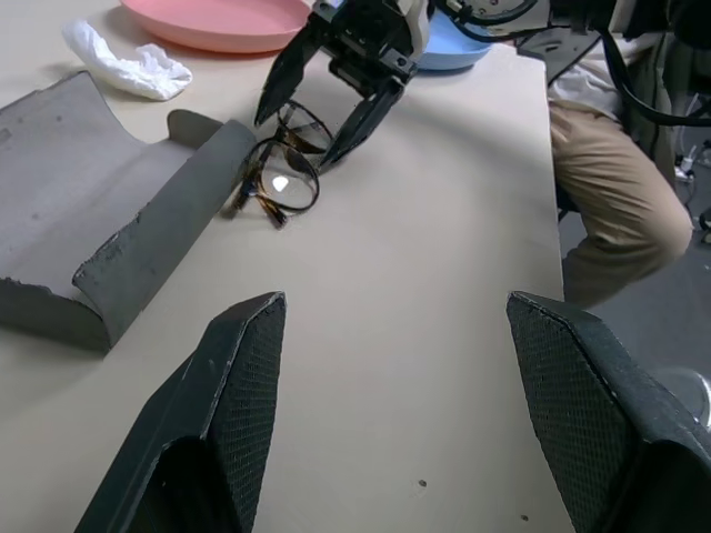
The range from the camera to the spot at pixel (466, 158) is 339 millimetres.
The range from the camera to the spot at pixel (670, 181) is 977 millimetres.
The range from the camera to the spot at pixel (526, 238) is 281 millimetres.
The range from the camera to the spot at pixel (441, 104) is 404 millimetres.
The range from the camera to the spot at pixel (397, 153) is 324 millimetres.
